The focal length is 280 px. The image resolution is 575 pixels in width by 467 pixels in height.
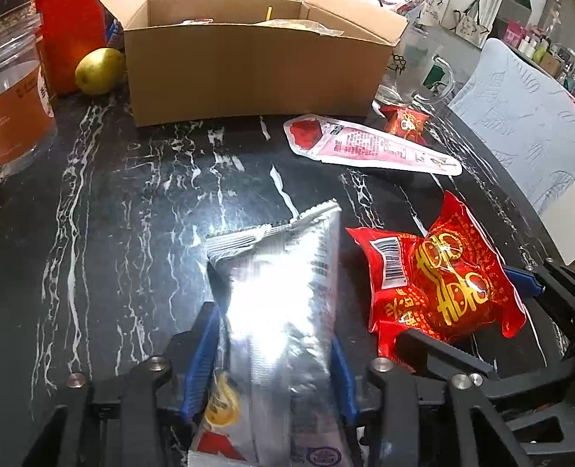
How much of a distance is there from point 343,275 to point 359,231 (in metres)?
0.026

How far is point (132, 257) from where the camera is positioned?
0.133 meters

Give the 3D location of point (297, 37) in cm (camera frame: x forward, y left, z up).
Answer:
(17.4, -1.1, 14.9)

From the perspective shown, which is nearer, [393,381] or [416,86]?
[393,381]

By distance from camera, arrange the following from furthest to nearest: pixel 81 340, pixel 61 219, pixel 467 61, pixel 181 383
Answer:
1. pixel 467 61
2. pixel 61 219
3. pixel 81 340
4. pixel 181 383

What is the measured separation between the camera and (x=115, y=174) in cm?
16.4

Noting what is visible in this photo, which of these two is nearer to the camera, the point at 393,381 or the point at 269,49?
the point at 393,381

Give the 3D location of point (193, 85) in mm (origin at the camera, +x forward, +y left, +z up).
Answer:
(185, 71, 116)

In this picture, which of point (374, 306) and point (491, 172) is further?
point (491, 172)

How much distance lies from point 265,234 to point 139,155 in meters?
0.131

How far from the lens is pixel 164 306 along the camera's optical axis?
0.402ft

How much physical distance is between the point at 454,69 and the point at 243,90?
233.7cm

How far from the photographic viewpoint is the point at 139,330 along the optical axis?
0.112 metres

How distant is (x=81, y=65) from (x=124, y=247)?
22.1 centimetres

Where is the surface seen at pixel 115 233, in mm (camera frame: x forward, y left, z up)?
(139, 99, 0)

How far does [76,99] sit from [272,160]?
9.54 inches

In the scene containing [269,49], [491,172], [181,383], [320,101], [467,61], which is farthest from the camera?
[467,61]

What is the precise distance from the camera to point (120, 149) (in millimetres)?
180

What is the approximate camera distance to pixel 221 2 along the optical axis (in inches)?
11.52

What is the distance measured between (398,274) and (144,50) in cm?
22.0

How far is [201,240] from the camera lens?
14.9 cm

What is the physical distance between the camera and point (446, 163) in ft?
0.685

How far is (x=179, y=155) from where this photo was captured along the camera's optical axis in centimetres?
18.6
